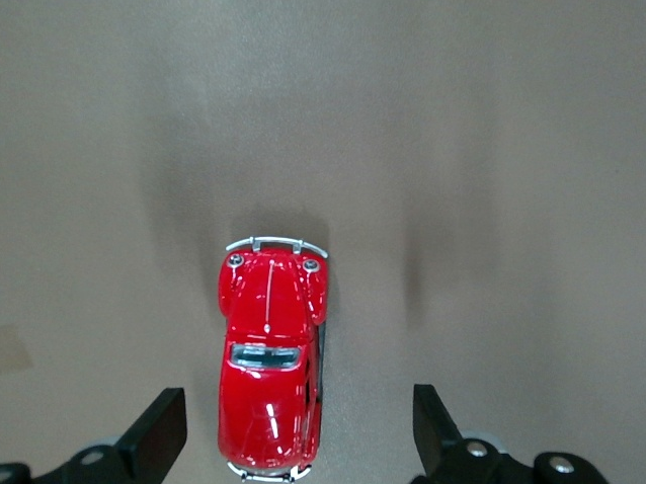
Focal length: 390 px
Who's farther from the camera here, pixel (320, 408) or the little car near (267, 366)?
I'd go with pixel (320, 408).
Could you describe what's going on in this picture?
A shiny red toy car with silver bumpers sits on a plain greyish surface, seen from above. Two black gripper fingers reach in from the bottom corners, one on either side of the car's rear end. Soft shadows fall across the surface.
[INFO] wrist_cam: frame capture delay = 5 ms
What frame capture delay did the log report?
5 ms
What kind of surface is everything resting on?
It's a plain, smooth, greyish-beige surface with a slight sheen.
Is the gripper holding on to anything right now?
No, nothing
